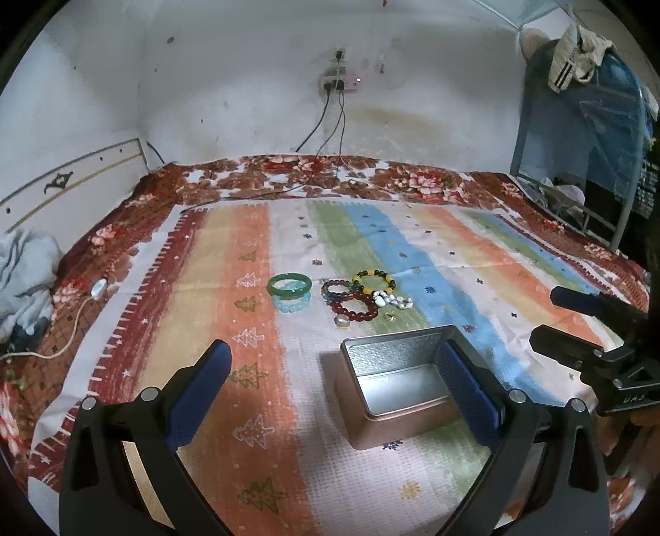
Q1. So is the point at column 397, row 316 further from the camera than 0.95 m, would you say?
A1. No.

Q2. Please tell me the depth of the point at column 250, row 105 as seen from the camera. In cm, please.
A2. Somewhere near 92.7 cm.

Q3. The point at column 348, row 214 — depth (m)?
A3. 0.733 m, roughly.

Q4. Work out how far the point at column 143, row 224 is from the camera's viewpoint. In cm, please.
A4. 56.3 cm, roughly.

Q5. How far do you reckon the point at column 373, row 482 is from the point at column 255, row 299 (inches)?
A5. Roughly 12.0 in in a straight line.

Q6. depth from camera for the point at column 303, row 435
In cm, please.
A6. The point at column 303, row 435 sits about 21.1 cm away.

